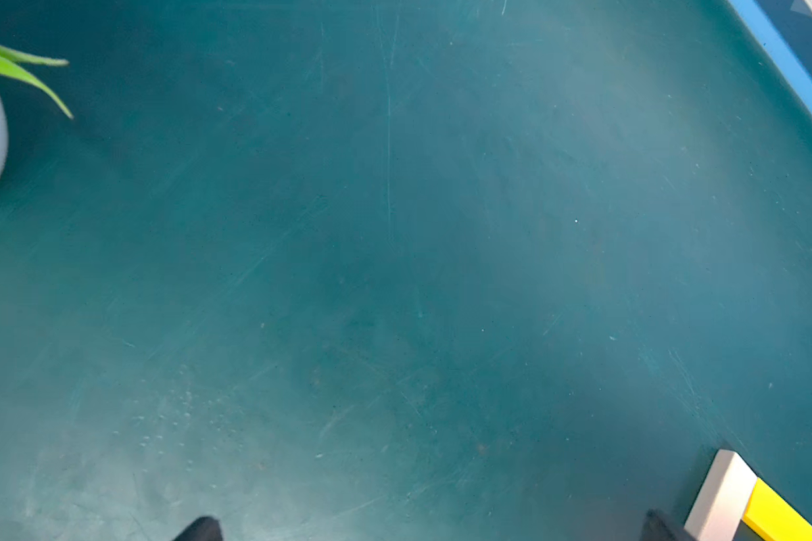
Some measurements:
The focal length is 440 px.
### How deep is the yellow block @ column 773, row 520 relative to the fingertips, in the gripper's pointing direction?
approx. 146 millimetres

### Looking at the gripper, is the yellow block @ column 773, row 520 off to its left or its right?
right

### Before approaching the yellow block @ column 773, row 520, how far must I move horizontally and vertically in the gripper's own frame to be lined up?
right 255 millimetres / down 229 millimetres

